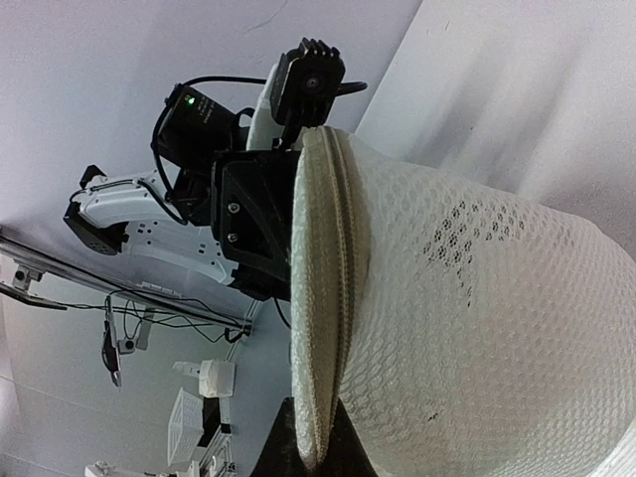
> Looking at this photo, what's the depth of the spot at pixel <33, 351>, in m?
Maybe 1.134 m.
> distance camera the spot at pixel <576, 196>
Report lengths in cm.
23.5 cm from the camera.
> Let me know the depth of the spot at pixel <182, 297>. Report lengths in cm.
I'd estimate 81.3 cm.
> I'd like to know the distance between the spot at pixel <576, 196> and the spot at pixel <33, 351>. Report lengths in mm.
1825 mm or so.
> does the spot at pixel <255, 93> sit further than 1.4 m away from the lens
No
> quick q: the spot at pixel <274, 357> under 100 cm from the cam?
Yes
